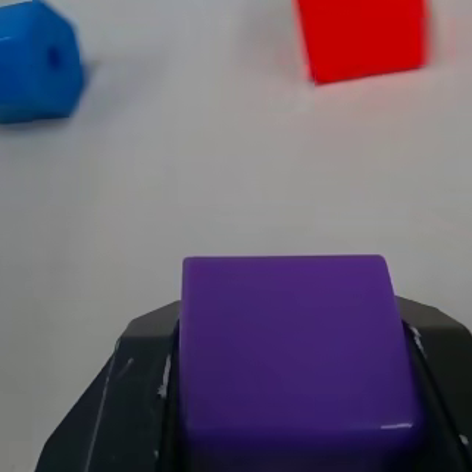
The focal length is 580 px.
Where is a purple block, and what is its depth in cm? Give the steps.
Position in the image: (300, 405)
Edges: (181, 388), (414, 386)
Size in the image = sqrt((414 - 181)^2 + (388 - 386)^2) = 233 px
Real size: about 2.8 cm
Distance from the camera = focal length * real size / size in the image = 580 * 2.8 / 233 = 7.0 cm
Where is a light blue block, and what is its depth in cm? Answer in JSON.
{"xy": [9, 59], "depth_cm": 15.6}
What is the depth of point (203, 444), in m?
0.067
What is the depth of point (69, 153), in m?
0.162
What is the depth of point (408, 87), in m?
0.140
